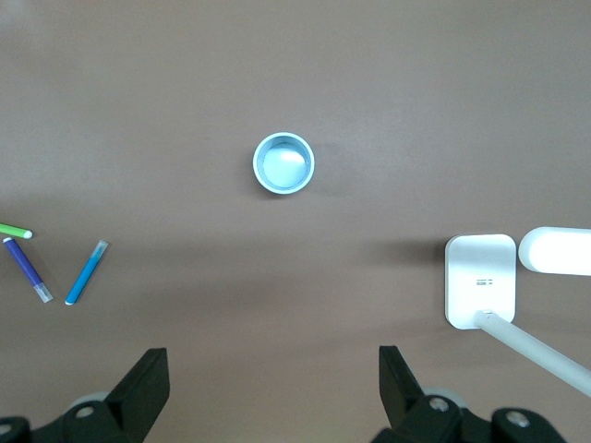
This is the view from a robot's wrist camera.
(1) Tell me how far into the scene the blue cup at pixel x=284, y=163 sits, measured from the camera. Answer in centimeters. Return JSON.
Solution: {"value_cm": 61}
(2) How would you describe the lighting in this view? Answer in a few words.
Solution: Fairly even, with soft shadows
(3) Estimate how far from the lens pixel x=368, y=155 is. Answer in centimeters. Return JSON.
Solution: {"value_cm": 62}
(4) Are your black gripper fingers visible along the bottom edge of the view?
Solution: Yes, your black gripper fingers are visible along the bottom edge.
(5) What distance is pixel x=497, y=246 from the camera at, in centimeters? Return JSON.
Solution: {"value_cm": 62}
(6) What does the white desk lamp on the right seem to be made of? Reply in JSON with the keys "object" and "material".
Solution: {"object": "white desk lamp", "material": "plastic"}
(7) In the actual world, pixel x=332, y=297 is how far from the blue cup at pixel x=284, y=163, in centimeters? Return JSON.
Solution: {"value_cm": 25}
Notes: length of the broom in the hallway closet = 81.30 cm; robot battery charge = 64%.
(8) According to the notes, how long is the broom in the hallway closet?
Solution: The broom in the hallway closet is 81.30 cm long.
